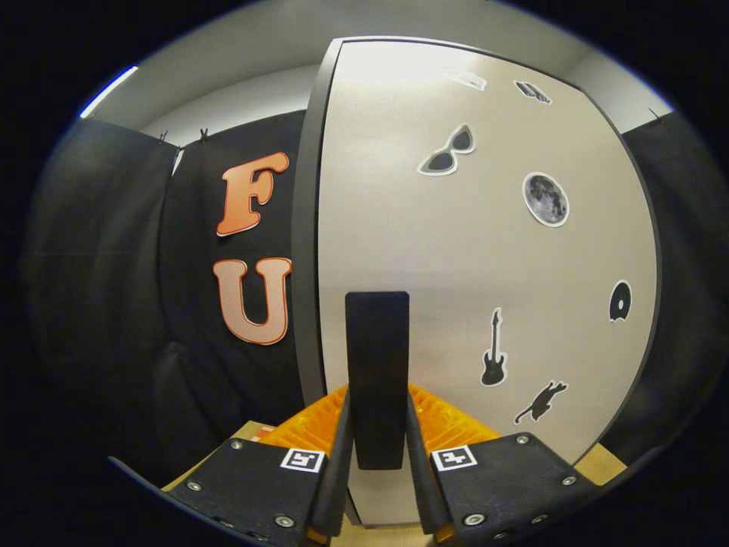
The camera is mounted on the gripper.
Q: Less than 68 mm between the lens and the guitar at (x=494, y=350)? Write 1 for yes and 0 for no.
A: 0
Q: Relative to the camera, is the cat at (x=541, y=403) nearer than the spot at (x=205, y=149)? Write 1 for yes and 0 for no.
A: 1
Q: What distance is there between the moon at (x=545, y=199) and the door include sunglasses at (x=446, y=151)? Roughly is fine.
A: approximately 83 mm
